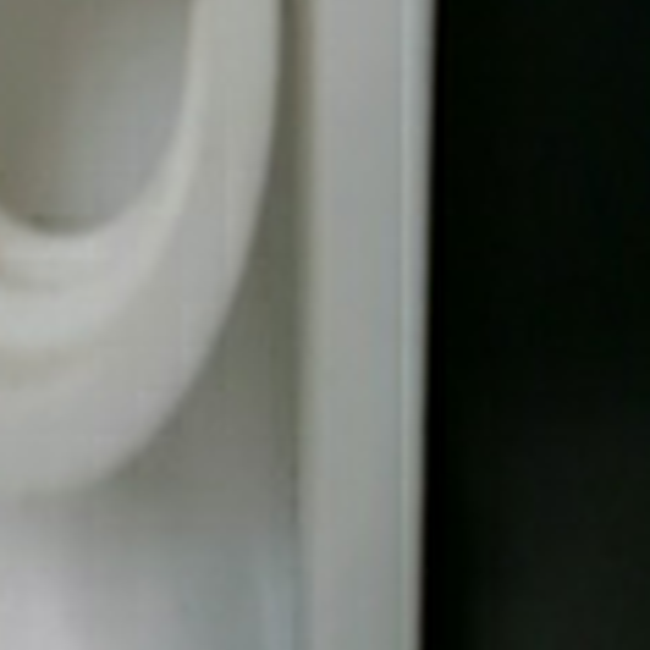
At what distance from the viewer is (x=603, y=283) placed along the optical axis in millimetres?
92

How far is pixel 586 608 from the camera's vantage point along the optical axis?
0.10m

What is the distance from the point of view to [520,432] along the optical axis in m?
0.09

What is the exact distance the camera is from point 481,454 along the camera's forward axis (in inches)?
3.70

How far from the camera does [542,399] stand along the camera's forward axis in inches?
3.67

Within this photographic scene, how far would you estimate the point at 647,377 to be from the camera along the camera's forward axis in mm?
94

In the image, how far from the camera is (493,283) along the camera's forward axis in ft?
0.30

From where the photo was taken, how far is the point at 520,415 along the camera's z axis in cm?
9.3

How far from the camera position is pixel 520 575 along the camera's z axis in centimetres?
9.6
